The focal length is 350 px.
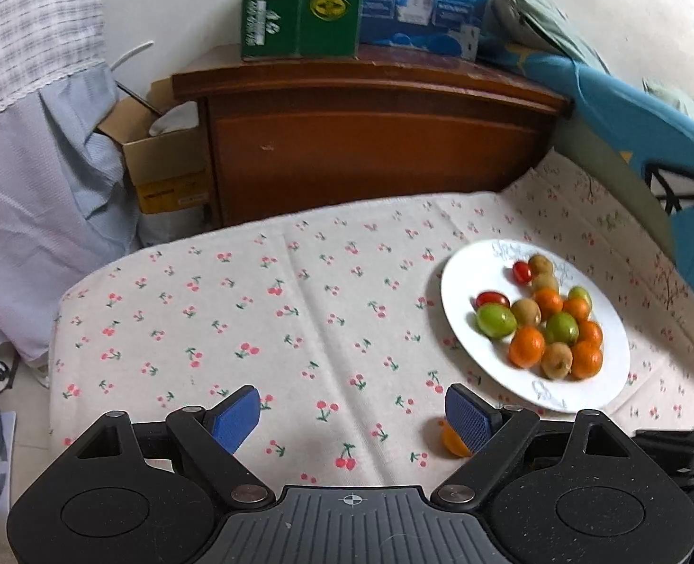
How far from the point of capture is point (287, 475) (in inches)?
7.40

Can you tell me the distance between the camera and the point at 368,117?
363mm

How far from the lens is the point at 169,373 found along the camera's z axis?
231 mm

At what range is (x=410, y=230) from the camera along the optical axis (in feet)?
1.231

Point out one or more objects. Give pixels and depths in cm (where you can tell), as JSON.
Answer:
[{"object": "brown wooden cabinet", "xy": [368, 139], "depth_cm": 38.2}, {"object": "blue cushion", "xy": [661, 158]}, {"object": "loose tangerine", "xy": [450, 445], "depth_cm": 20.0}, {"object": "white plate", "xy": [461, 327], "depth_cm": 26.5}]

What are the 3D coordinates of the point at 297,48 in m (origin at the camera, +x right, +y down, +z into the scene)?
(-0.049, -0.227, 0.286)

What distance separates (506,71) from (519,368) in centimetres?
47.9

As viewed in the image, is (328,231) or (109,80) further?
(109,80)

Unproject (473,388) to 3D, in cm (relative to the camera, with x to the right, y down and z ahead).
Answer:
(9.4, 7.8, 24.1)

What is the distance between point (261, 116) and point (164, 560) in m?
0.376

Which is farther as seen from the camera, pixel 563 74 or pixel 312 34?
pixel 563 74

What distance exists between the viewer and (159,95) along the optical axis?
0.604 meters

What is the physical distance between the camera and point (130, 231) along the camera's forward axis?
0.506 metres

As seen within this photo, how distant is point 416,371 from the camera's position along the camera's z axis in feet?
0.820

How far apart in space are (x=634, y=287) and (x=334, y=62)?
409 mm

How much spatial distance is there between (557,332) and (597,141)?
28.4cm

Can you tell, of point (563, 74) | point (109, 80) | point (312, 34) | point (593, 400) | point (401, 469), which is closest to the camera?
point (401, 469)

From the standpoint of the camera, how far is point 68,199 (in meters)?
0.367
